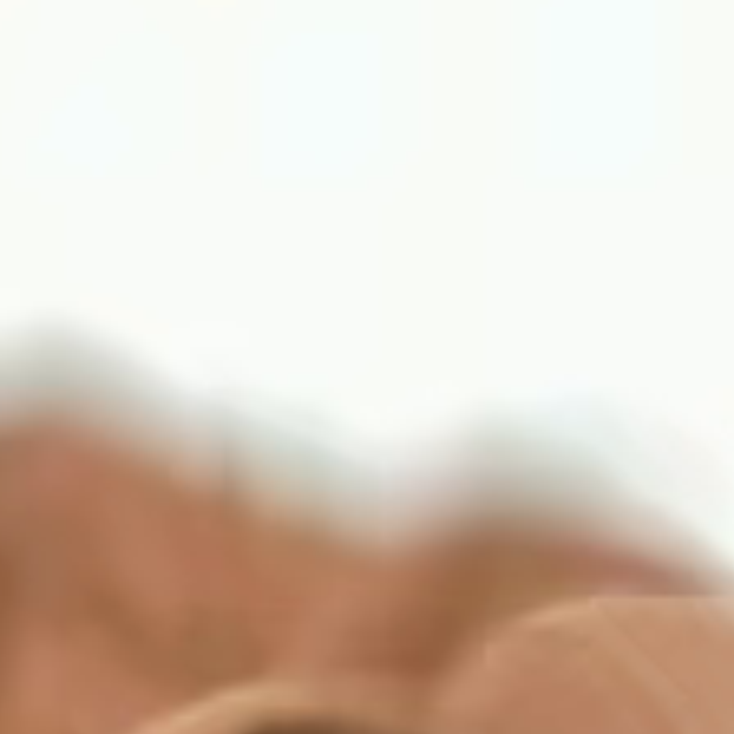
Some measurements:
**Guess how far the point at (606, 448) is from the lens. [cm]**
Seen from the camera, the point at (606, 448) lies at a depth of 37.0cm.

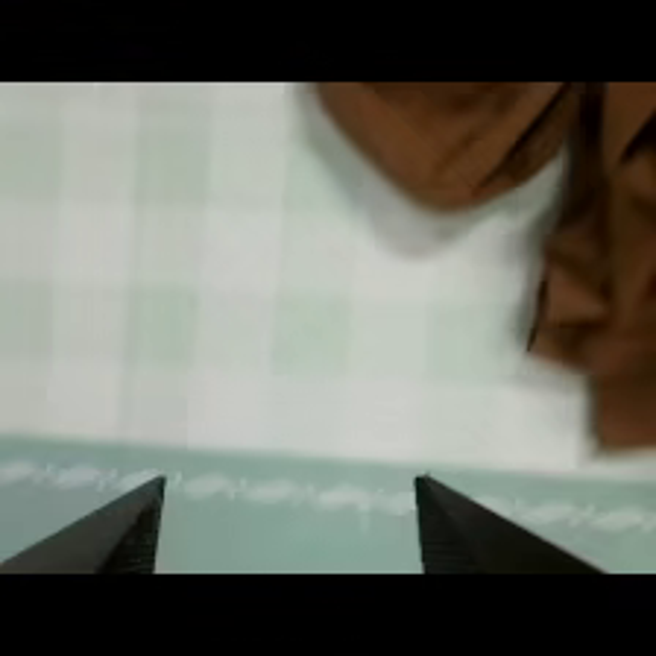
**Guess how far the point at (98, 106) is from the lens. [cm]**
Seen from the camera, the point at (98, 106) lies at a depth of 35.8cm.

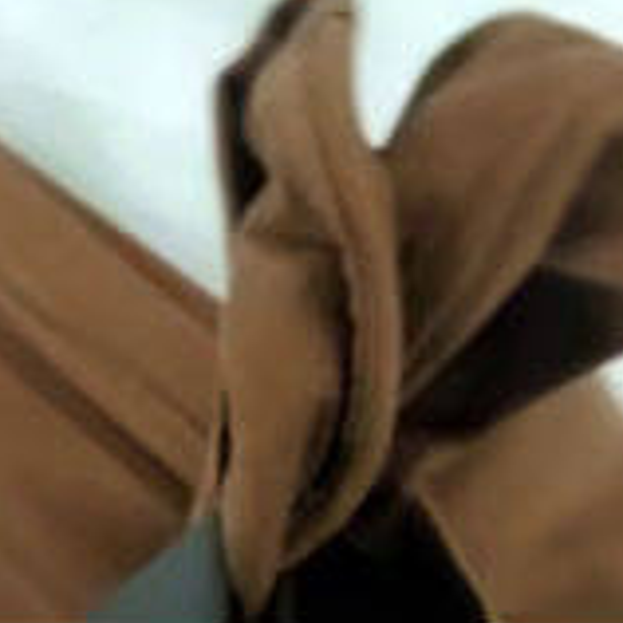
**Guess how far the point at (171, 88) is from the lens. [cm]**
Seen from the camera, the point at (171, 88) lies at a depth of 33.2cm.

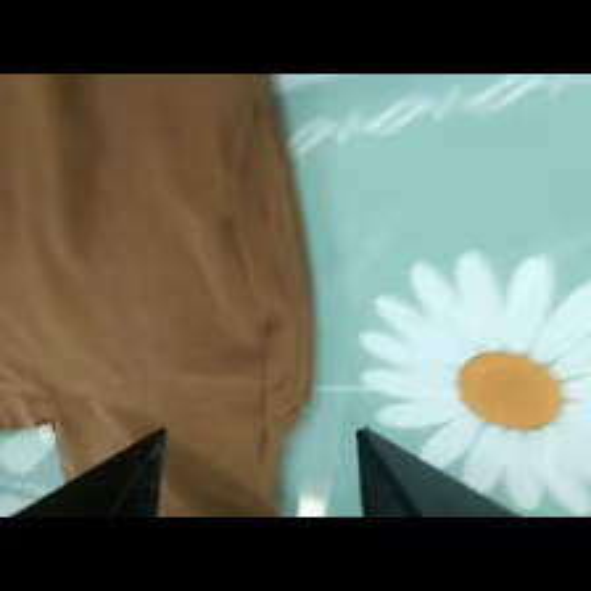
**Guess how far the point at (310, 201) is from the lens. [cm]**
Seen from the camera, the point at (310, 201) lies at a depth of 25.2cm.

